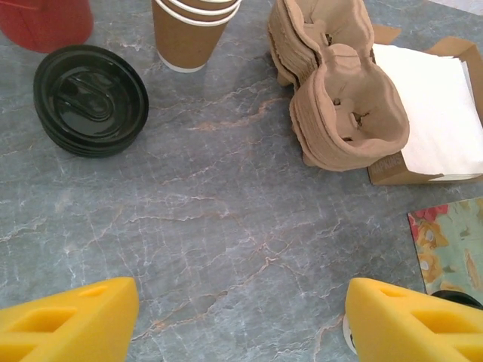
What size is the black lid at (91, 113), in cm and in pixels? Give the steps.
Actual span ≈ 9.5 cm
Edge pixels: (91, 46), (91, 156)
Span in pixels = 156 - 46 = 110 px
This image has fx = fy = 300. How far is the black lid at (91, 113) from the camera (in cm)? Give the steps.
Depth = focal length × actual span / span in pixels = 300 × 9.5 / 110 = 25.9 cm
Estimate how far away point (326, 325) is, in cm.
31.6
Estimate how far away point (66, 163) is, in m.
0.285
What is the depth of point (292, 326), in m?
0.305
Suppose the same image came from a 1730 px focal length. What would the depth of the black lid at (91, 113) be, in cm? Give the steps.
Depth = focal length × actual span / span in pixels = 1730 × 9.5 / 110 = 149.4 cm
